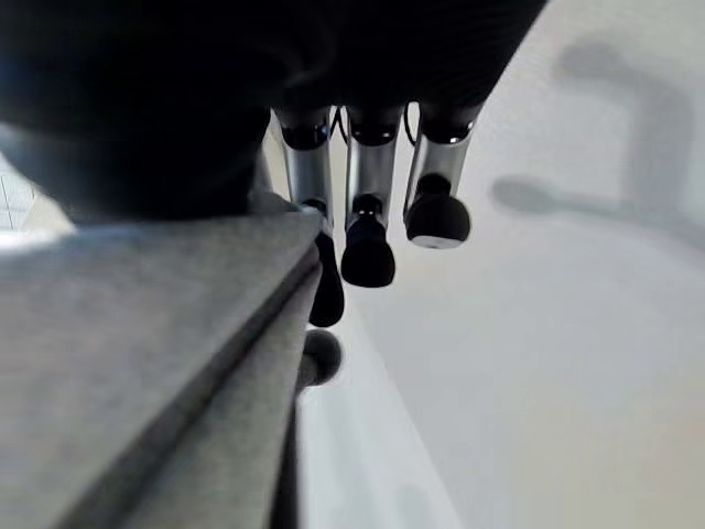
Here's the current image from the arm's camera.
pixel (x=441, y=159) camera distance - 4.7 inches
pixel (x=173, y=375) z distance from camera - 2.0 inches
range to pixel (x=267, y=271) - 2.9 inches
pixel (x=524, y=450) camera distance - 13.3 inches
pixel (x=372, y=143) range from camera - 5.0 inches
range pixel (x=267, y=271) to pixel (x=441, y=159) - 3.1 inches
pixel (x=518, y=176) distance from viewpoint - 14.8 inches
